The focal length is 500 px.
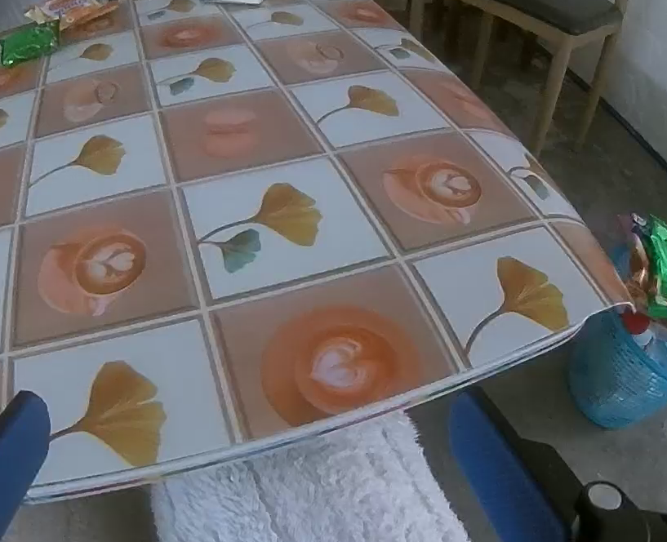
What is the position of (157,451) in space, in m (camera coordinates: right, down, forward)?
(-0.067, 0.072, 0.180)

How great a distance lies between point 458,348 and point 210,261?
13.0 centimetres

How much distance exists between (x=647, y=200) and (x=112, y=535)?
4.313ft

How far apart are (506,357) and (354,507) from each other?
0.318 ft

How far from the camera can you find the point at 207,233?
26.3 cm

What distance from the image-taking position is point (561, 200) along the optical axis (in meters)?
0.32

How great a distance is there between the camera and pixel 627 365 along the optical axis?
589mm

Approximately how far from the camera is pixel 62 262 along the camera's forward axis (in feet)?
0.80

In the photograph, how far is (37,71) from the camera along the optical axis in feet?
1.32

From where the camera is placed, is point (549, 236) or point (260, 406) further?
point (549, 236)

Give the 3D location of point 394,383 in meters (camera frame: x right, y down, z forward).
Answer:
(0.027, 0.048, 0.210)

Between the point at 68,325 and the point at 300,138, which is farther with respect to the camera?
the point at 300,138

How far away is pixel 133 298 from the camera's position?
23.0 cm

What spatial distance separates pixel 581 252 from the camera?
0.27m

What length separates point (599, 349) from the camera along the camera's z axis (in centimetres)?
64.9

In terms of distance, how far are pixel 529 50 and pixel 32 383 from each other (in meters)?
1.68

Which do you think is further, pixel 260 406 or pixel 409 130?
pixel 409 130

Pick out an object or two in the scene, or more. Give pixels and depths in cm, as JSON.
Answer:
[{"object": "table", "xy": [118, 194], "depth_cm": 28.2}]
